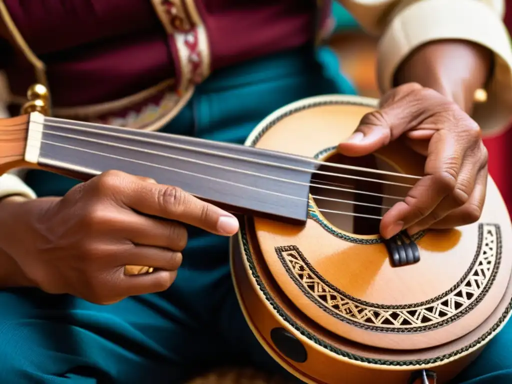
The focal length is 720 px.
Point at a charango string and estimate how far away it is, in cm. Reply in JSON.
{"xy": [231, 156], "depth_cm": 54.2}
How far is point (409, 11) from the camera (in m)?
0.656
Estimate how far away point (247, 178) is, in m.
0.537
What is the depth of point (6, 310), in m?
0.532
